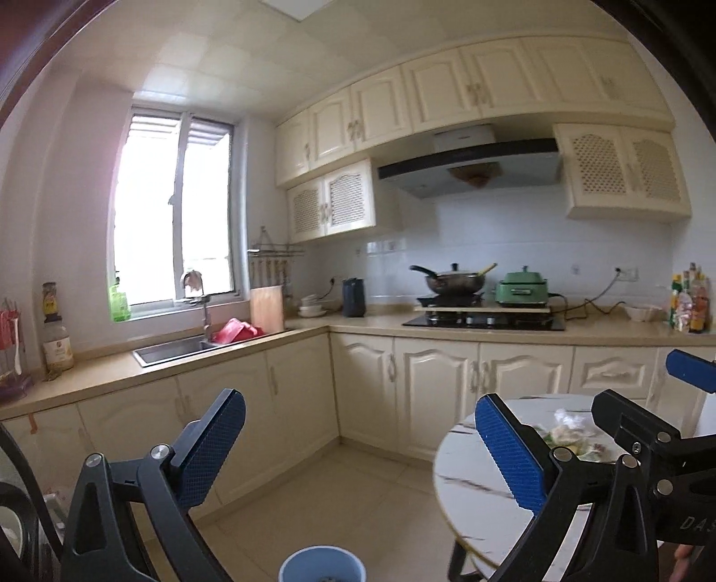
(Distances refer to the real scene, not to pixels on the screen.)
From the point at 217,362 to the point at 139,177 it is 132 centimetres.
From the point at 283,213 to the point at 519,333 it is 179 centimetres.
From the point at 554,318 to the point at 445,153 it is 94 centimetres.
The front-to-back separation from the point at 554,318 back to the point at 283,213 is 90 centimetres.
Of the point at 362,237 and the point at 217,362, nearest the camera position is the point at 217,362.
Of the point at 519,333 and the point at 445,153, the shallower in depth is the point at 519,333.
The point at 139,177 has a depth from the camera of 121 centimetres.
